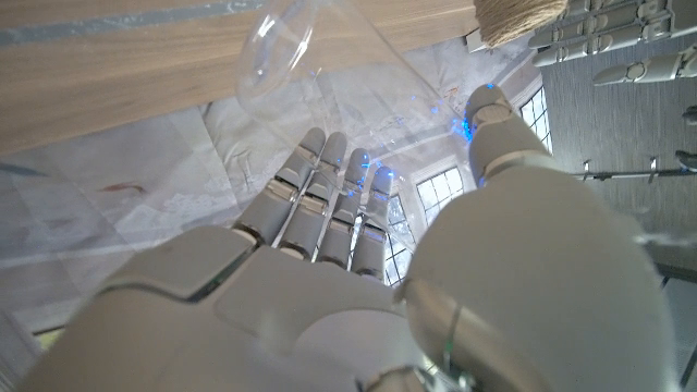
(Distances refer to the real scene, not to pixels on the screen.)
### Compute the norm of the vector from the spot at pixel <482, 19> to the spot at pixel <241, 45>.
26.5 cm.

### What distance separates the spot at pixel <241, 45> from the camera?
28.9 cm.

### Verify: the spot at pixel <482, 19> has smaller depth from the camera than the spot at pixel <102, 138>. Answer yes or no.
Yes.

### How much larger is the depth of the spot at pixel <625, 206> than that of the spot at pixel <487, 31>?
128.2 cm.

